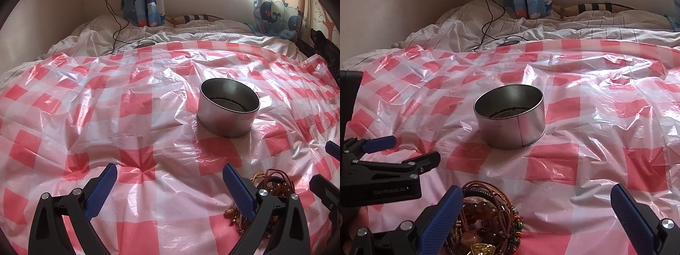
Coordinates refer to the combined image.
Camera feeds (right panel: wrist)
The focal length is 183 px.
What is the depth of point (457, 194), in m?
0.099
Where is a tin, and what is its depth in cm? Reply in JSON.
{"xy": [509, 121], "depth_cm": 21.4}
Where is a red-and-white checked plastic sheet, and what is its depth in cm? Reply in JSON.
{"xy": [624, 122], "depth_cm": 22.5}
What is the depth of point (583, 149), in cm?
21.0
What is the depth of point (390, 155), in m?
0.260
